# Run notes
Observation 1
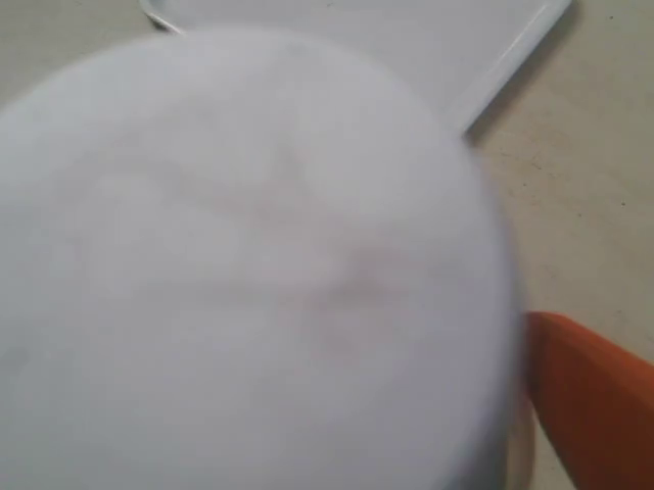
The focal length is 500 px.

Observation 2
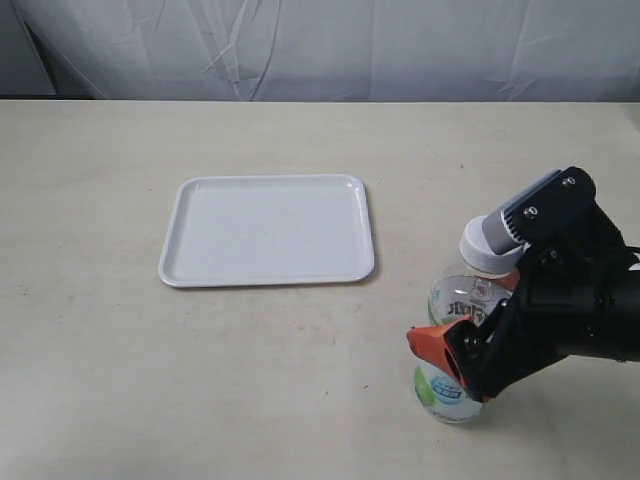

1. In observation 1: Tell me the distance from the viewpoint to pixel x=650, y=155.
Roughly 28.6 centimeters.
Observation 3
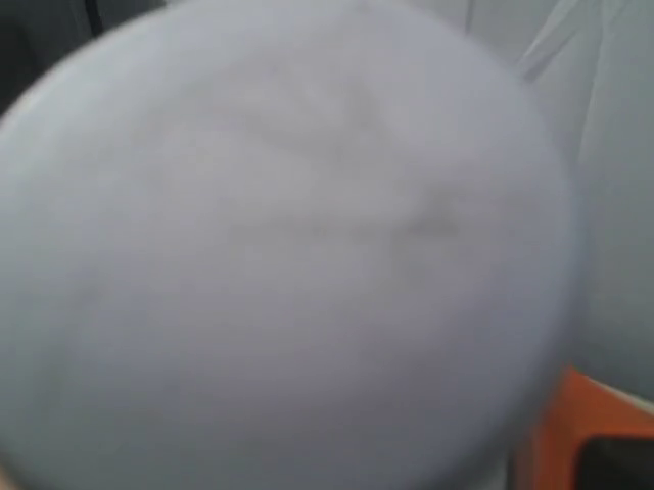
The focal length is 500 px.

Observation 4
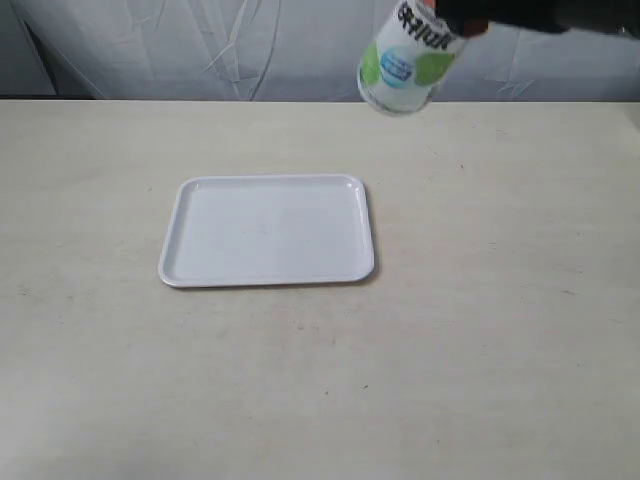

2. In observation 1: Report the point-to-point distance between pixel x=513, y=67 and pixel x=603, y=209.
Estimated: 10.4 centimeters.
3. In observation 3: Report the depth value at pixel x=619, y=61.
Depth: 46.1 centimeters.
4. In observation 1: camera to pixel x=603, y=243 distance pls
About 26.5 centimeters from the camera.
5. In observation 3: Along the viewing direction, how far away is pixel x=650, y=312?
Depth: 54.8 centimeters.
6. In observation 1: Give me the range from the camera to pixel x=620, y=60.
It's about 31.8 centimeters away.
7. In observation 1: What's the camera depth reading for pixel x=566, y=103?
Pixel x=566, y=103 sits about 30.7 centimeters away.
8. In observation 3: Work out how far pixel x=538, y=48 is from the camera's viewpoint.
Estimated at 49.8 centimeters.
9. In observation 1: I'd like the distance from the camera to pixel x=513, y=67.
It's about 31.6 centimeters away.
